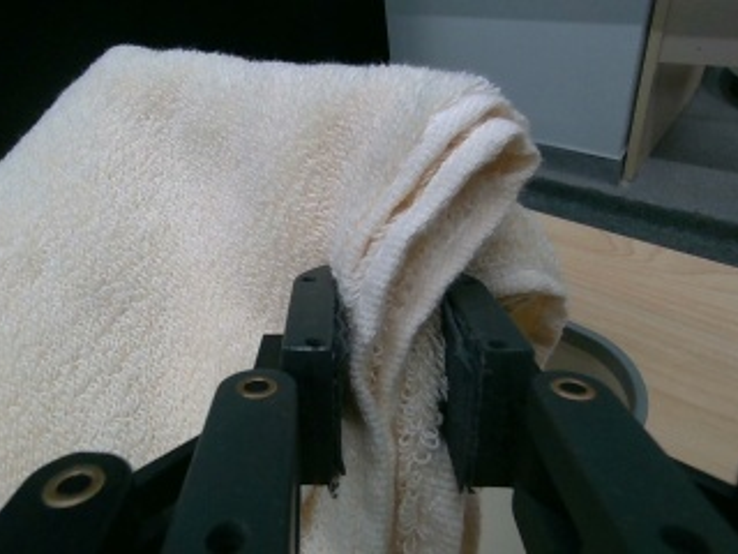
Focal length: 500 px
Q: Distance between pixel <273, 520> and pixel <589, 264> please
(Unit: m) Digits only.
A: 0.385
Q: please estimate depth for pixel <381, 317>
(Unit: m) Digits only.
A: 0.088
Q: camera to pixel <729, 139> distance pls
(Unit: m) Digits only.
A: 1.421
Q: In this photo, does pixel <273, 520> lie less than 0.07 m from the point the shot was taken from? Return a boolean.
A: true
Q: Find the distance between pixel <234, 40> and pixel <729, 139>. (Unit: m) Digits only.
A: 1.333
